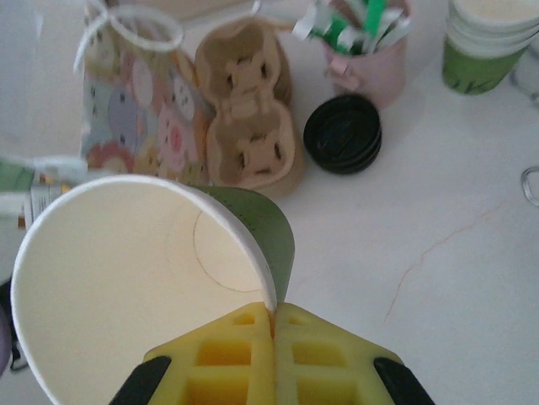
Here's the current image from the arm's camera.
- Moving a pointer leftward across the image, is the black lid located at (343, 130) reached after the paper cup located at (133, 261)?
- no
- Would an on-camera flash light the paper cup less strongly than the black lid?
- no
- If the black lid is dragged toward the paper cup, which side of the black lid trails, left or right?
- right
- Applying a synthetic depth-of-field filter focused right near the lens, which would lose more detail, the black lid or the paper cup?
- the black lid
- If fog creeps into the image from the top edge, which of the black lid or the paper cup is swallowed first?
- the black lid
